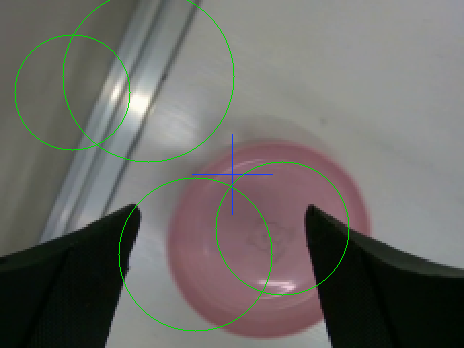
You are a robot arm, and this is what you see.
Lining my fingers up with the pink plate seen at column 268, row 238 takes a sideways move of 0.044 m right.
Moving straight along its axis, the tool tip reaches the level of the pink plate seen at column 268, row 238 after 0.057 m.
